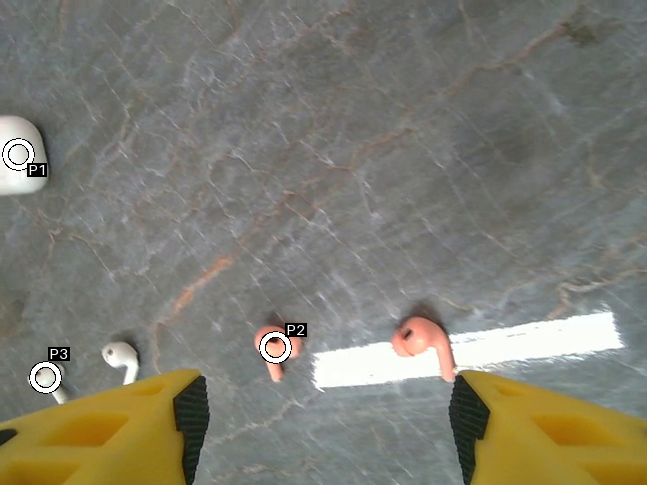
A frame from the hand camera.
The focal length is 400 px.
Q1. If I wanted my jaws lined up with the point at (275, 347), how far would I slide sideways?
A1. left by 2.6 centimeters

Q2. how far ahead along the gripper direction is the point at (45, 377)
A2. 13.3 centimeters

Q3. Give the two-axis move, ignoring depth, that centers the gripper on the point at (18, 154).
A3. left by 17.7 centimeters and up by 1.9 centimeters

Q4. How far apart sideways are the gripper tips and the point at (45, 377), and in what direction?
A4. left by 19.6 centimeters

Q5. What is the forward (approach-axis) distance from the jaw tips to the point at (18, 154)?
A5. 15.3 centimeters

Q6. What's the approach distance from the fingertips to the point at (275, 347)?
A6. 8.2 centimeters

